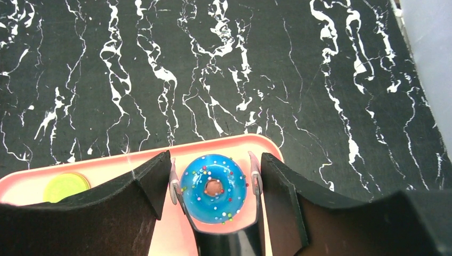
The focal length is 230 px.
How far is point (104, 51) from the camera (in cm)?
28.7
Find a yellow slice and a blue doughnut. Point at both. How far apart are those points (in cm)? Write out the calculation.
Yellow slice: pixel (68, 184), depth ≈ 23.8 cm
Blue doughnut: pixel (214, 210), depth ≈ 21.4 cm
Difference in the image plane ≈ 15.4 cm
Depth difference = 23.8 − 21.4 = 2.4 cm
Straight-line distance = √(difference in the image plane² + depth difference²) = √(15.4² + 2.4²) = 15.6 cm
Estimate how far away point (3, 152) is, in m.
0.253
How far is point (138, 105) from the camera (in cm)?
27.1
